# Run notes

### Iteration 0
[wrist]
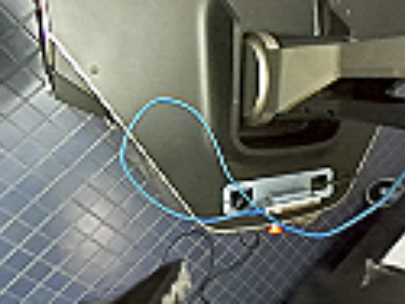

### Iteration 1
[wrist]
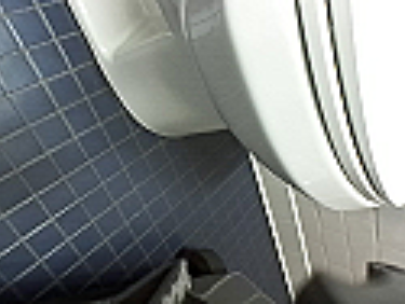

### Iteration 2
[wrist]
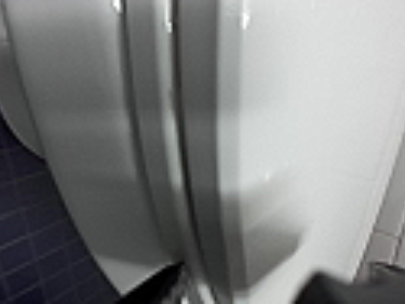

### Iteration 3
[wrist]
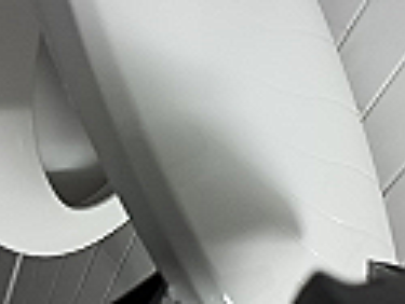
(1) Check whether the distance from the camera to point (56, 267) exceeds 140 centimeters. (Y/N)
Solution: N.
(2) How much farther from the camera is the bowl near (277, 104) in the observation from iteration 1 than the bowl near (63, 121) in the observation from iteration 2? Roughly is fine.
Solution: 13 centimeters.
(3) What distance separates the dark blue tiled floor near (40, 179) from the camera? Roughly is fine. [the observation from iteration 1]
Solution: 50 centimeters.
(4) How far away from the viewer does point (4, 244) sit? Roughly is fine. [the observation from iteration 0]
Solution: 67 centimeters.
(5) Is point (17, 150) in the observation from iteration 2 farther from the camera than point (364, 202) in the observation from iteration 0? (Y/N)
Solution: N.
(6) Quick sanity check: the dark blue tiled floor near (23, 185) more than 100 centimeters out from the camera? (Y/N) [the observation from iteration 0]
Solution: N.
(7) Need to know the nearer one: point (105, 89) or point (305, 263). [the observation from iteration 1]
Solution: Point (105, 89).
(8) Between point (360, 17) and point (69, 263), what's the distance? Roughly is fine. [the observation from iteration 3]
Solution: 79 centimeters.
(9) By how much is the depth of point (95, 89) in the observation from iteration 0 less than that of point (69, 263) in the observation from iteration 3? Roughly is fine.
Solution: 37 centimeters.
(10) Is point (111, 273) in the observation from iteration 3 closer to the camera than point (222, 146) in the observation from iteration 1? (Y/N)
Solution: Y.
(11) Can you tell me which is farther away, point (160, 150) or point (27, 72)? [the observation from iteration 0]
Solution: Point (27, 72).
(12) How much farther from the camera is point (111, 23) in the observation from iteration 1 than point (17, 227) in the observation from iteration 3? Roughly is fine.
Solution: 24 centimeters.
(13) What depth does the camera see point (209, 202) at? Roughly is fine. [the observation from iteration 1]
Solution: 78 centimeters.
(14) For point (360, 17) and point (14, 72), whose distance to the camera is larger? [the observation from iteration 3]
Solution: Point (360, 17).
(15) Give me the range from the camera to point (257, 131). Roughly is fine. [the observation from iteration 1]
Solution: 29 centimeters.
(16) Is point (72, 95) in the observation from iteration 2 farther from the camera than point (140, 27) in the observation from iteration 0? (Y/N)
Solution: N.
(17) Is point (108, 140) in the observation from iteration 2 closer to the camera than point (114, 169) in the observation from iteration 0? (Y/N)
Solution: Y.
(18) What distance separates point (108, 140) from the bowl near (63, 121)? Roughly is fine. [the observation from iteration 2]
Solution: 2 centimeters.
